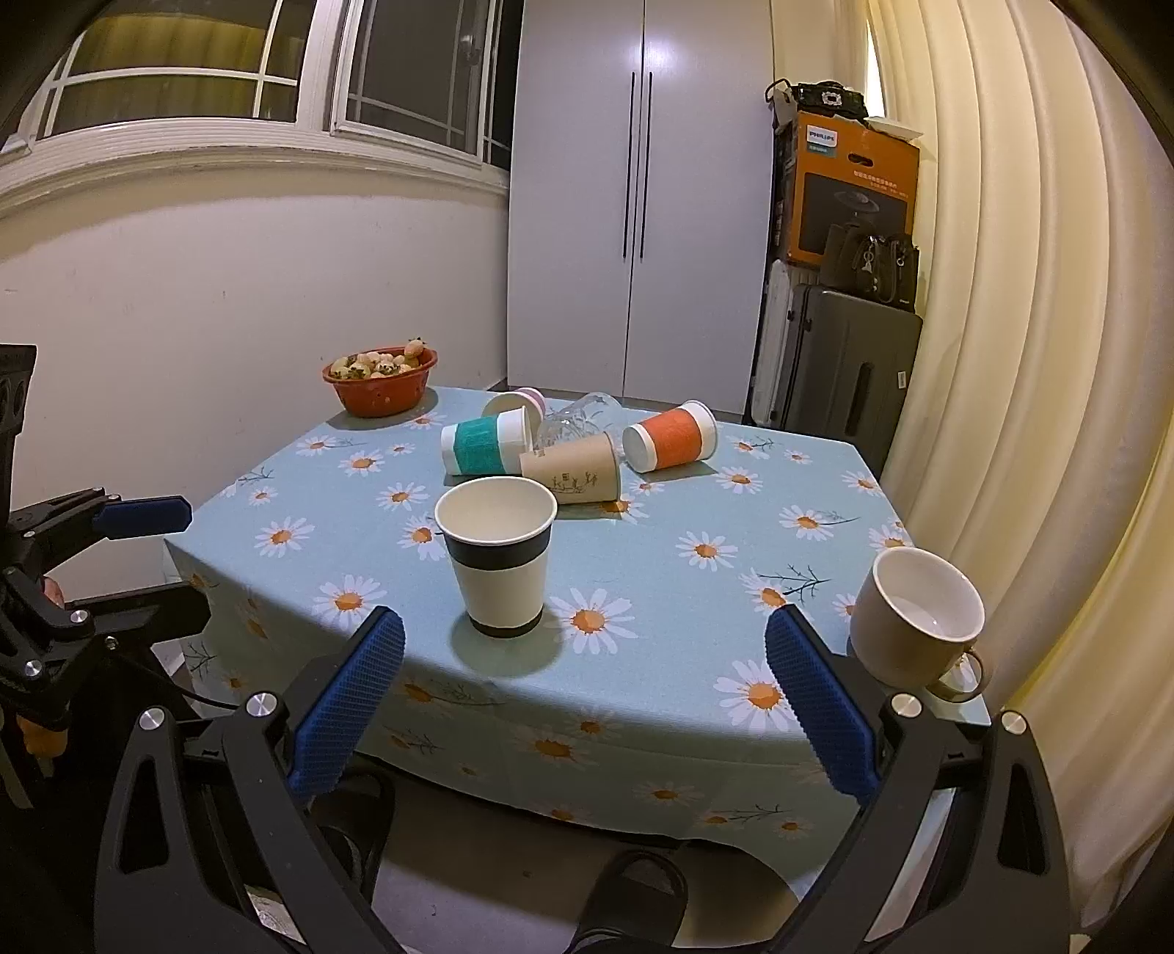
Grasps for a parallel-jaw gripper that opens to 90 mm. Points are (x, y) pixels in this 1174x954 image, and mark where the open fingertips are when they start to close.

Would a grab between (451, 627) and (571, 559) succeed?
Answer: No

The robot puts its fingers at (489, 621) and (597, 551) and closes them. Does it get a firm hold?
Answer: No

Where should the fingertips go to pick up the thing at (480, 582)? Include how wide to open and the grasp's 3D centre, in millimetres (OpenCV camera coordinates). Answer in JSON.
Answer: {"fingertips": [[431, 558], [566, 547]], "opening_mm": 90, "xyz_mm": [-54, 43, 290]}

